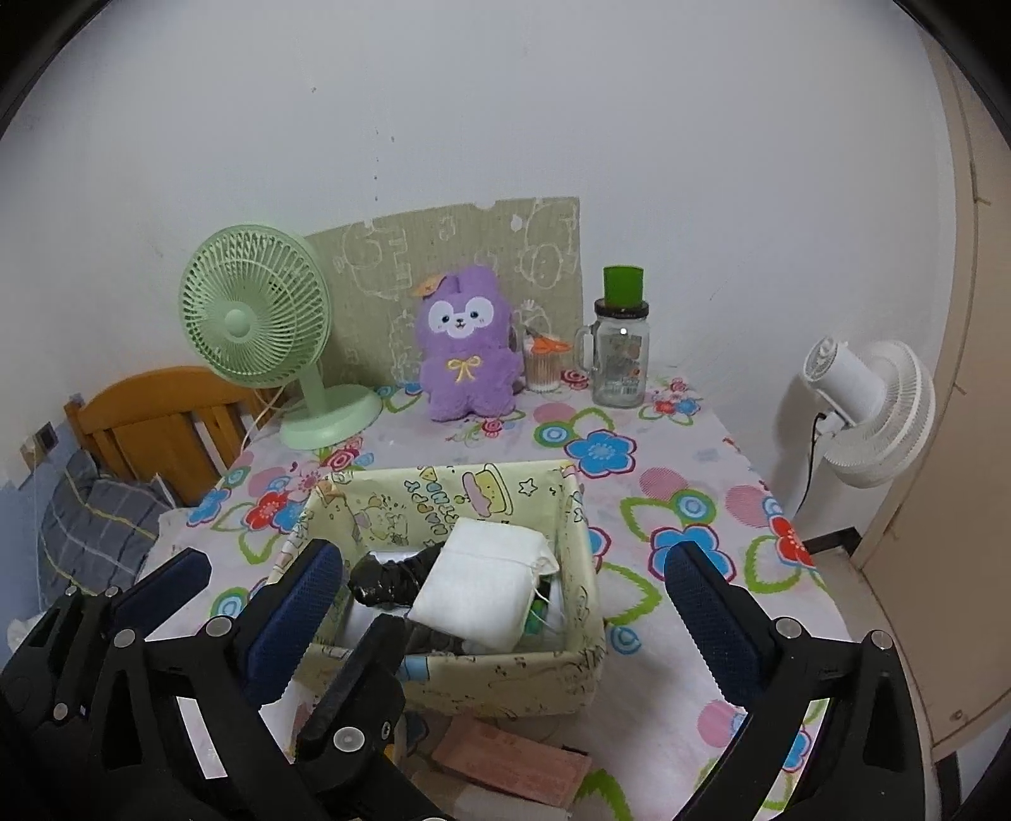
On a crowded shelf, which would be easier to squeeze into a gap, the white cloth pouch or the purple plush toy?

the white cloth pouch

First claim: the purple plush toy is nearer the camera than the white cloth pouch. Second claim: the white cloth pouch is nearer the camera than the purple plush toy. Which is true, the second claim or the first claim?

the second claim

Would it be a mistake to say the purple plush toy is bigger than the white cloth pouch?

no

